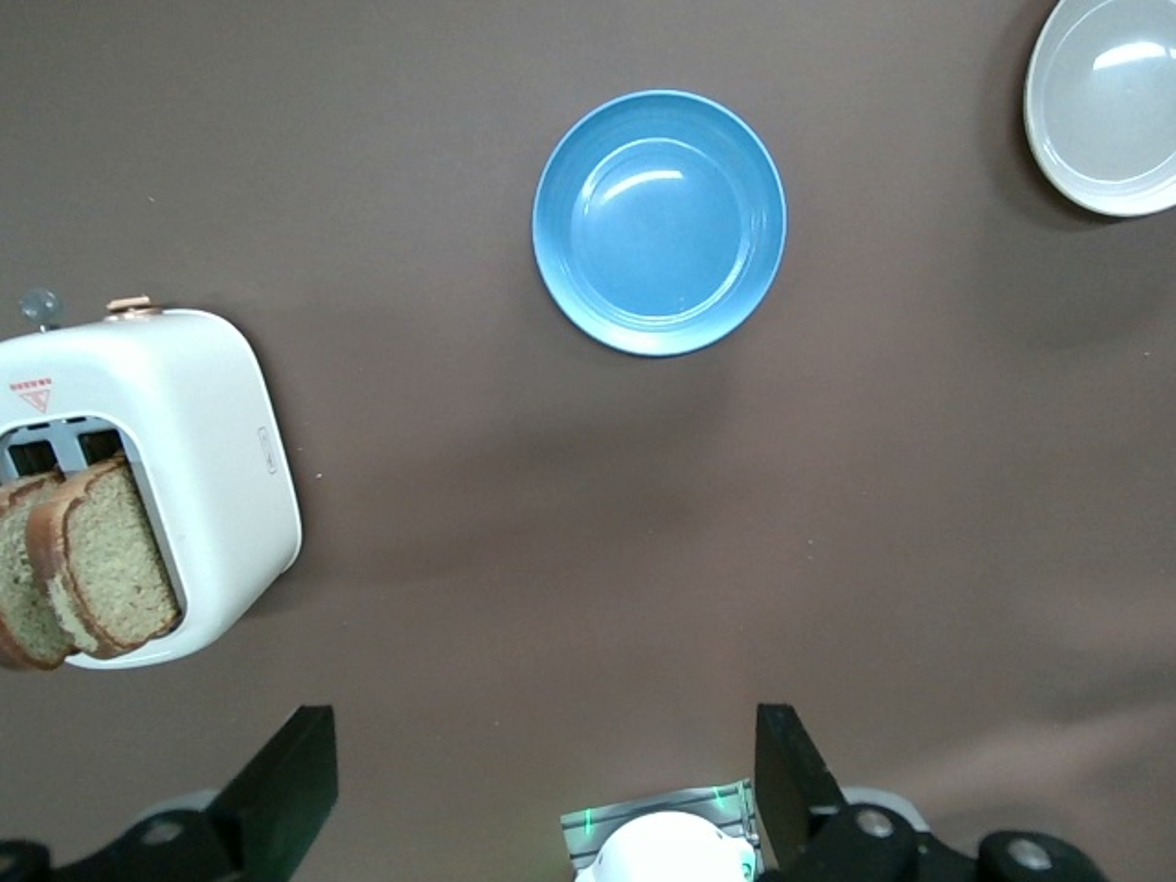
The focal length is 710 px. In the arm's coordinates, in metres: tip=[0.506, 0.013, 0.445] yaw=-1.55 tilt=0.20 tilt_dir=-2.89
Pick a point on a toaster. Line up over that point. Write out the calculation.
Toaster: pixel (153, 384)
Spot straight below the gripper: (556, 372)
Gap right in the picture: about -0.245 m
Gap up in the picture: about 0.028 m
Picture right, in the arm's axes = (cos(yaw), sin(yaw)) = (cos(-1.55), sin(-1.55)) = (0.021, -1.000)
Picture up, in the arm's axes = (-sin(yaw), cos(yaw)) = (1.000, 0.021)
Move = gap right * picture right + gap up * picture up = -0.245 * (0.021, -1.000) + 0.028 * (1.000, 0.021) = (0.023, 0.246) m
Target = tip + move = (0.506, 0.013) + (0.023, 0.246) = (0.529, 0.259) m
Length of the move = sqrt(0.023^2 + 0.246^2) = 0.247 m
Lined up before moving (within 0.02 m)? 0.247 >= 0.02, so no
